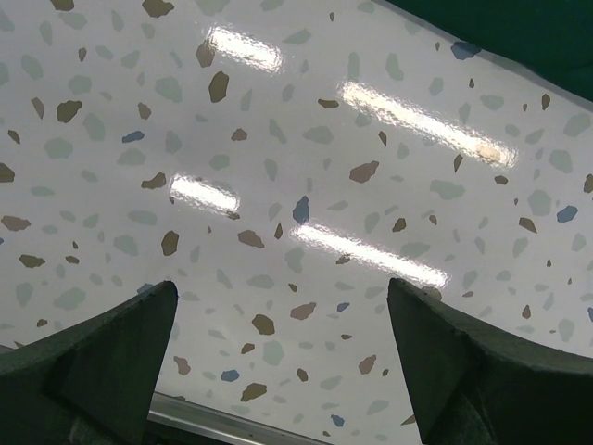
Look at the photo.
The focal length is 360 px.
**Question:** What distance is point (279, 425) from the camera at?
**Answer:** About 0.320 metres

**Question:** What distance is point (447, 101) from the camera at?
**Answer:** About 0.247 metres

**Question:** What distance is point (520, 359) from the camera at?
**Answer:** About 0.070 metres

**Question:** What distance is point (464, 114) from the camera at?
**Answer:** About 0.249 metres

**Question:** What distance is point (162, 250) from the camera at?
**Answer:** About 0.275 metres

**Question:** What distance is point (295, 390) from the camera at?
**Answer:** About 0.310 metres

